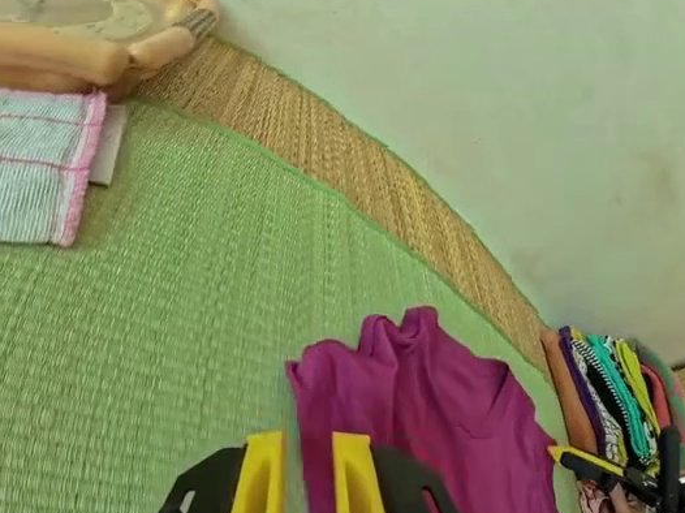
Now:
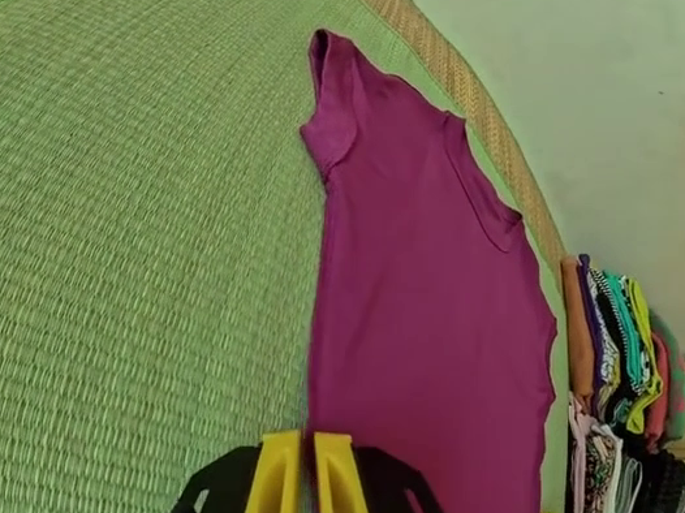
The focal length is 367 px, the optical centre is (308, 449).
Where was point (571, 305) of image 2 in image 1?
[561, 387]
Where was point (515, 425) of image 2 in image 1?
out of view
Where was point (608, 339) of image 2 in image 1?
[607, 416]
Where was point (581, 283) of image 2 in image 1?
[567, 360]
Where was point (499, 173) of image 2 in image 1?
[471, 307]
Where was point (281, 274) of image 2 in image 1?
out of view
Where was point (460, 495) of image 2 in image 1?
out of view
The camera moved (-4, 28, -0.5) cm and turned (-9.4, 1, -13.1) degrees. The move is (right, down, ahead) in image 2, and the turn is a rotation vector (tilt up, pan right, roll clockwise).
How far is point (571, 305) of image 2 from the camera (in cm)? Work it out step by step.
Same point in image 1: (561, 387)
Lens distortion: too large to triangulate
Depth: about 88.2 cm
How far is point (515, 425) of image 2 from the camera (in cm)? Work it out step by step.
Same point in image 1: out of view, so can't triangulate
Depth: about 53.1 cm
